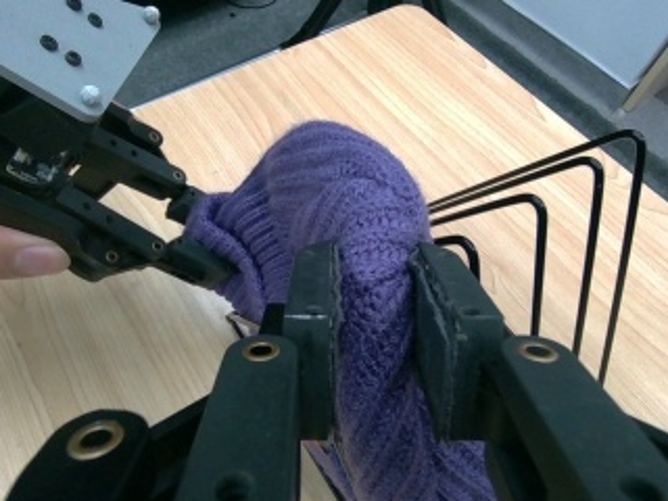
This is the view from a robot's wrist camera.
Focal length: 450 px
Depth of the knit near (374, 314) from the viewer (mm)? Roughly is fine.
94 millimeters or so.
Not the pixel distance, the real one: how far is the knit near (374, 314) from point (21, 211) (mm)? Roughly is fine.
approx 143 millimeters
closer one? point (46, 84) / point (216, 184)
It looks like point (46, 84) is nearer.
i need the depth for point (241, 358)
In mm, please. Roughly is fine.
Estimated at 68 millimeters.
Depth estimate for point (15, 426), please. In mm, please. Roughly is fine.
Depth: 269 millimeters.
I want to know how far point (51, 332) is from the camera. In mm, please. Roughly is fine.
Maybe 300 millimeters.
